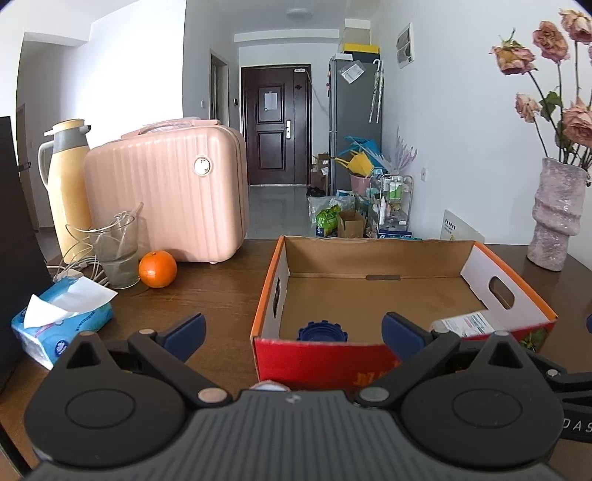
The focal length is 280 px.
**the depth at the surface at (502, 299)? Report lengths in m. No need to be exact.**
Estimated at 0.30 metres.

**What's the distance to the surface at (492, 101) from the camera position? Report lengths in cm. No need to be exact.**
I'd estimate 84 centimetres.

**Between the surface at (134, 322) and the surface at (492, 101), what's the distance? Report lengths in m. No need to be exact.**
1.39 metres

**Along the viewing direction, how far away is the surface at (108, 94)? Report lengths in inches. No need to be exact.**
I'd estimate 85 inches.

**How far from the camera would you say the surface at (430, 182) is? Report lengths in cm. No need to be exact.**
Roughly 162 centimetres.

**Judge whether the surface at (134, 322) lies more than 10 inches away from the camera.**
yes

